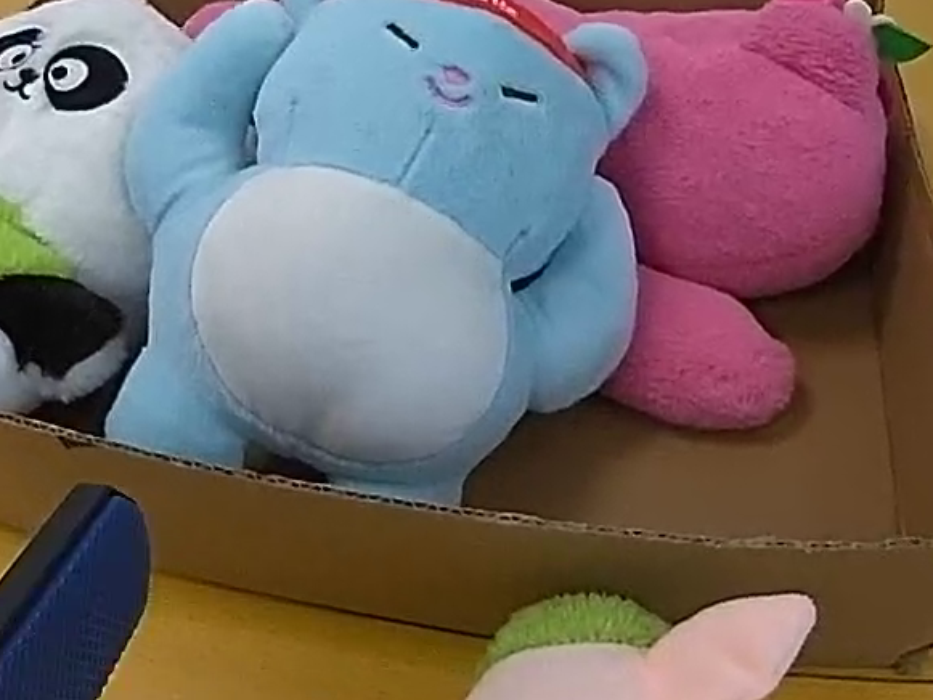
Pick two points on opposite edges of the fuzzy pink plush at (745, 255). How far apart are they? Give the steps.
Physical size ≈ 15.9 cm
Edge pixels: (740, 10), (750, 427)
Size in the image = √((750 - 740)² + (427 - 10)²) = 417 px
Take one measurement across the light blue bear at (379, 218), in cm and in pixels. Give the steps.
Physical size ≈ 17.2 cm
Edge pixels: (128, 174), (635, 264)
Size in the image = √((635 - 128)² + (264 - 174)²) = 515 px
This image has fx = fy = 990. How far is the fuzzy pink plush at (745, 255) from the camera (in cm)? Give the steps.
Distance = focal length · physical size / size in the image = 990 · 15.9 / 417 = 37.7 cm
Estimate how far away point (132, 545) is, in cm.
10.2
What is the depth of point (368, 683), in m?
0.281
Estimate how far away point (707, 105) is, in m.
0.361
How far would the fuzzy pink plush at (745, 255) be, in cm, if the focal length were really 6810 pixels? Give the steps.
Distance = focal length · physical size / size in the image = 6810 · 15.9 / 417 = 259.7 cm
